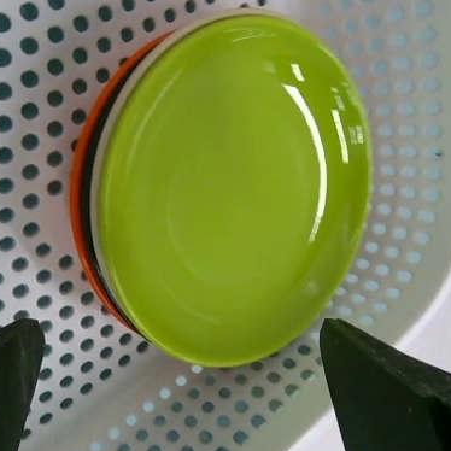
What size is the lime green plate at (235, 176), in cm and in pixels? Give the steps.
Real size: about 15.0 cm
Edges: (234, 17), (234, 364)
Apparent size = 364 - 17 = 347 px
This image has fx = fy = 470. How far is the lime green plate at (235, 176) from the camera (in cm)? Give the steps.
Depth = focal length * real size / apparent size = 470 * 15.0 / 347 = 20.3 cm
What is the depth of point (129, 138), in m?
0.168
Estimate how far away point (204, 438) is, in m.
0.227
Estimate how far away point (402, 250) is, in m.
0.261
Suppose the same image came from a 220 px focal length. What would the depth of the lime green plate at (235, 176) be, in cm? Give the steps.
Depth = focal length * real size / apparent size = 220 * 15.0 / 347 = 9.5 cm
